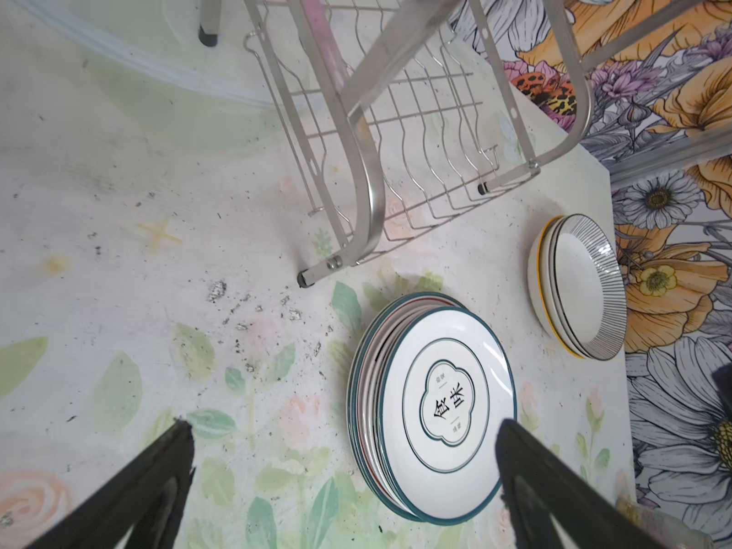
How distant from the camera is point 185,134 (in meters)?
0.249

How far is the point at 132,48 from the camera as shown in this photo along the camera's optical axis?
0.771 feet

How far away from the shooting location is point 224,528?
22.8 centimetres

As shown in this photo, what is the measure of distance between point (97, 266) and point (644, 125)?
899mm

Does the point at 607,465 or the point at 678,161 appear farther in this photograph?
the point at 678,161

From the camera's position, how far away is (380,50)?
0.126m

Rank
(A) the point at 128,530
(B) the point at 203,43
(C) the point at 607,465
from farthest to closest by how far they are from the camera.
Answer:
(C) the point at 607,465 → (B) the point at 203,43 → (A) the point at 128,530

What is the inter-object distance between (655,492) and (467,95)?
29.08 inches

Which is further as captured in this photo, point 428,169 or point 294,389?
point 428,169

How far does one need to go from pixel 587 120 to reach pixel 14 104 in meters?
0.499

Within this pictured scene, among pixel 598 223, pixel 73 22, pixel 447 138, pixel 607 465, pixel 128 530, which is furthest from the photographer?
pixel 598 223

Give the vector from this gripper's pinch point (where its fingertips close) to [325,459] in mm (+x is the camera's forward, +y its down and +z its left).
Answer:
(185, 107, 30)

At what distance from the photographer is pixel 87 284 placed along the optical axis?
0.662 ft

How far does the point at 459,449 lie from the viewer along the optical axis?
0.331 meters

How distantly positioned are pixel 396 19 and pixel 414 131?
30.4 centimetres

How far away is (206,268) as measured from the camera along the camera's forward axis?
0.244m

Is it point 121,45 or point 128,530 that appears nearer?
point 128,530

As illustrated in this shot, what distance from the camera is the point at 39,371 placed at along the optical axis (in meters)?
0.184

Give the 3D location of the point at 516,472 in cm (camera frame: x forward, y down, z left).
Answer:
(9.2, 5.2, -4.2)

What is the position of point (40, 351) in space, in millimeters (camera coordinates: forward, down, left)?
(185, 46, 208)

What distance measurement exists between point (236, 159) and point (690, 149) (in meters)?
0.870

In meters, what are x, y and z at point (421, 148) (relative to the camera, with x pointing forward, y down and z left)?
(0.404, -0.154, -0.070)

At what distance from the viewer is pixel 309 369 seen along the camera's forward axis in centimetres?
28.2

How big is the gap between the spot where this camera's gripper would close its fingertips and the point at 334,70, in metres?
0.156

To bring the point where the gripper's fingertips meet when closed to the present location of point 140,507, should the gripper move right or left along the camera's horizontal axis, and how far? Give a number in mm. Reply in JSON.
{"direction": "left", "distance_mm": 44}

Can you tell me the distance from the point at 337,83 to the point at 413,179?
0.245 metres

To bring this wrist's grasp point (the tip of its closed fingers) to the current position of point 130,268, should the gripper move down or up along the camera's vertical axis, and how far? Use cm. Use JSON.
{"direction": "up", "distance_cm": 5.2}
